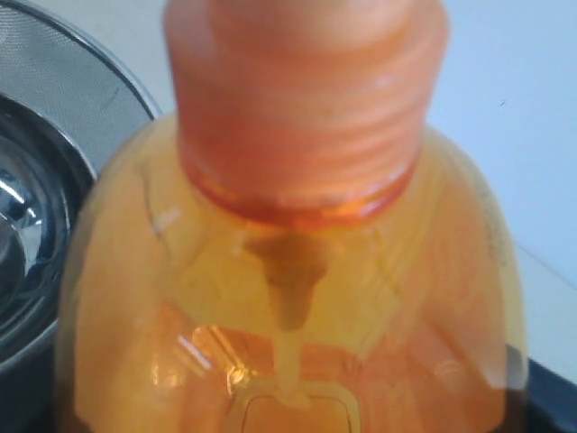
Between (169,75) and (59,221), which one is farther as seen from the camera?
(169,75)

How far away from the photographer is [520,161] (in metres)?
0.380

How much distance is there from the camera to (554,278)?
412 millimetres

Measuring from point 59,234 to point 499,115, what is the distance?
1.082 ft

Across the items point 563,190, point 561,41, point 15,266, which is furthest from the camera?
point 563,190

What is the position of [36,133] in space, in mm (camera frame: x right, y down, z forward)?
(-116, -32, 207)

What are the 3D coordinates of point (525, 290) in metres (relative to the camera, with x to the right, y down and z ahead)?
(0.203, 0.076, 0.384)

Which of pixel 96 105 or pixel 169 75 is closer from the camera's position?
pixel 96 105

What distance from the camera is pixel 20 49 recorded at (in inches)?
8.72

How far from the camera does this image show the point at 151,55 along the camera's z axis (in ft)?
1.134

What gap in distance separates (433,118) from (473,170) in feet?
0.203

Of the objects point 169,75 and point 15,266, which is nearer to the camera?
point 15,266

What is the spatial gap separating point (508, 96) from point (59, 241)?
329mm

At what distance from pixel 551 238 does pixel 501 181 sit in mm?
75

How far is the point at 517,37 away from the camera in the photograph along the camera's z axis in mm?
323

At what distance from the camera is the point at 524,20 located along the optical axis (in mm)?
314

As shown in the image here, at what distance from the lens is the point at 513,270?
0.395 meters

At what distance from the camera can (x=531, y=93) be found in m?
0.343

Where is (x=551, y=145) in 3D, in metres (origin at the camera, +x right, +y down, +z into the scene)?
(0.212, -0.045, 0.360)

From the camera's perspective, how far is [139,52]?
341mm

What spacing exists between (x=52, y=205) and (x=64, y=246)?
21mm

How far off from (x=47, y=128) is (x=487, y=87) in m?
0.310

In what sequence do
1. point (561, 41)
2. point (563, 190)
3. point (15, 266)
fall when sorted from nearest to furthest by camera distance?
point (15, 266)
point (561, 41)
point (563, 190)
